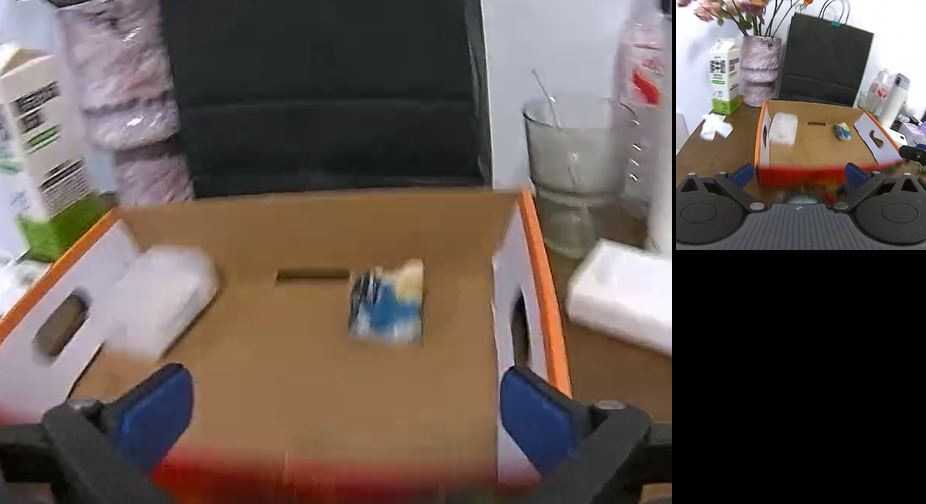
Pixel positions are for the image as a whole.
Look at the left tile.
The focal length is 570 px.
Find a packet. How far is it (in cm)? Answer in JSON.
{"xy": [387, 304], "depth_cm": 36.3}
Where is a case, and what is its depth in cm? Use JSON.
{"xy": [164, 298], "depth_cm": 37.8}
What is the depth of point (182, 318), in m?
0.39
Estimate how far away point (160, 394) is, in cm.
11.5
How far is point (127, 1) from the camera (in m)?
0.43
